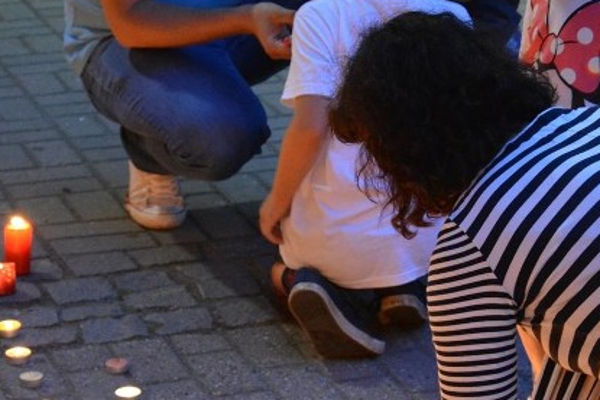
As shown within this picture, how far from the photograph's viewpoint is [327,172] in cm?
431

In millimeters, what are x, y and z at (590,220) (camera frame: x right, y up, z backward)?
(465, -32, -2656)

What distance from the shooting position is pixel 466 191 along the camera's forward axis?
2.79m

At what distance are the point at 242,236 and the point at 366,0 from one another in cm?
104

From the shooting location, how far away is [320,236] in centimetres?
430

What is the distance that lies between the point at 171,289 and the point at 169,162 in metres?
0.43

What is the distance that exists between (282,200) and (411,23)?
5.13 ft

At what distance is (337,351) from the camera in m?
4.24

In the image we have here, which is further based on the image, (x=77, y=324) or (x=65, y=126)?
(x=65, y=126)

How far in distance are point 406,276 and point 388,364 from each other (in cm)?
25

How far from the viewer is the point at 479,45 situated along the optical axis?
2.84 meters

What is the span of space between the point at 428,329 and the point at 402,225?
160 centimetres

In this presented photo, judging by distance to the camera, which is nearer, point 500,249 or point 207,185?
point 500,249

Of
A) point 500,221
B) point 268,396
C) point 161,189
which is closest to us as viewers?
point 500,221

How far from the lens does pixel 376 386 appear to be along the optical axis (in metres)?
4.12

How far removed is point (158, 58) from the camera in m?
4.89

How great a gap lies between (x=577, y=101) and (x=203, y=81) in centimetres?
127

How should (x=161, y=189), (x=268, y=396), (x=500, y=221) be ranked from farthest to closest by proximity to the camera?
(x=161, y=189)
(x=268, y=396)
(x=500, y=221)

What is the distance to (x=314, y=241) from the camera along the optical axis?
4.32 metres

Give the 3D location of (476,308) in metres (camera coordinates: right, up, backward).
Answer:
(0.29, -0.18, -2.79)

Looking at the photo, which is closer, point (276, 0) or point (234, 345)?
point (234, 345)

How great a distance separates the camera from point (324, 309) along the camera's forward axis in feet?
13.8

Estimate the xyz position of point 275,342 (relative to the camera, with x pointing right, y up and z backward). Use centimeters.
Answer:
(-6, -37, -435)
